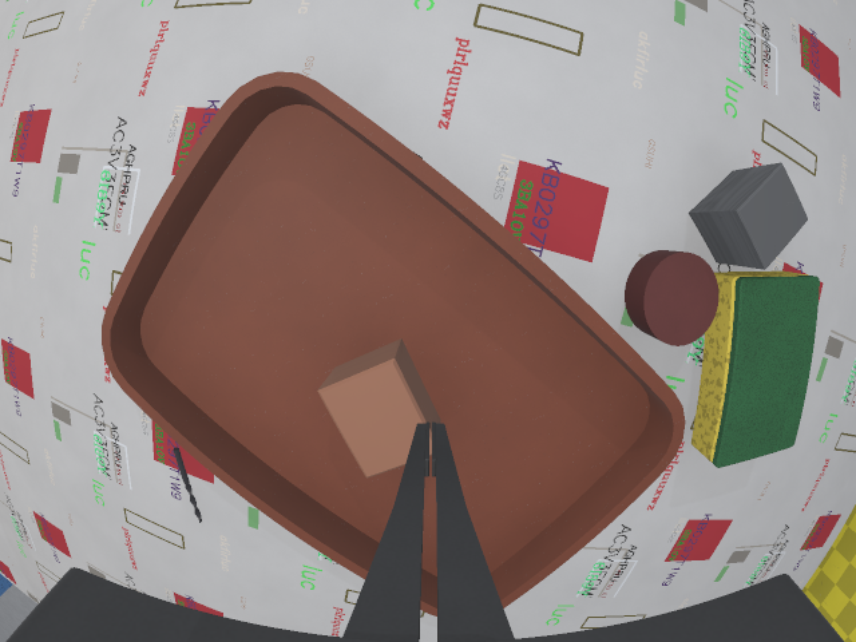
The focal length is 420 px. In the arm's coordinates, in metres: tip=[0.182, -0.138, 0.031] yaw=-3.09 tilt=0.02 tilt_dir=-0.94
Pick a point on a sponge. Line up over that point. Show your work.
Sponge: pixel (756, 365)
Where the gripper would land: (433, 369)
Error right in the image ≈ 0.175 m
Error up in the image ≈ 0.008 m
Image right, in the arm's axes = (cos(yaw), sin(yaw)) = (cos(-3.09), sin(-3.09)) = (-0.999, -0.052)
Image up, in the arm's axes = (-sin(yaw), cos(yaw)) = (0.052, -0.999)
Move = error right · image right + error up · image up = 0.175 · (-0.999, -0.052) + 0.008 · (0.052, -0.999) = (-0.174, -0.017) m
Goal = tip + move = (0.182, -0.138) + (-0.174, -0.017) = (0.008, -0.155) m
Length of the move = √((-0.174)² + (-0.017)²) = 0.175 m
Already lined up (within 0.02 m)? 0.175 ≥ 0.02, so no
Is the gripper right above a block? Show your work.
Block: pixel (379, 407)
Where the gripper would land: (433, 369)
Error right in the image ≈ -0.023 m
Error up in the image ≈ -0.006 m
Image right, in the arm's axes = (cos(yaw), sin(yaw)) = (cos(-3.09), sin(-3.09)) = (-0.999, -0.052)
Image up, in the arm's axes = (-sin(yaw), cos(yaw)) = (0.052, -0.999)
Move = error right · image right + error up · image up = -0.023 · (-0.999, -0.052) + (-0.006) · (0.052, -0.999) = (0.023, 0.007) m
Goal = tip + move = (0.182, -0.138) + (0.023, 0.007) = (0.205, -0.131) m
Length of the move = √(0.023² + 0.007²) = 0.024 m
Lined up (within 0.02 m)? 0.024 ≥ 0.02, so no
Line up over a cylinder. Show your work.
Cylinder: pixel (672, 296)
Where the gripper would land: (433, 369)
Error right in the image ≈ 0.117 m
Error up in the image ≈ 0.042 m
Image right, in the arm's axes = (cos(yaw), sin(yaw)) = (cos(-3.09), sin(-3.09)) = (-0.999, -0.052)
Image up, in the arm's axes = (-sin(yaw), cos(yaw)) = (0.052, -0.999)
Move = error right · image right + error up · image up = 0.117 · (-0.999, -0.052) + 0.042 · (0.052, -0.999) = (-0.115, -0.048) m
Goal = tip + move = (0.182, -0.138) + (-0.115, -0.048) = (0.067, -0.186) m
Length of the move = √((-0.115)² + (-0.048)²) = 0.125 m
Already lined up (within 0.02 m)? 0.125 ≥ 0.02, so no
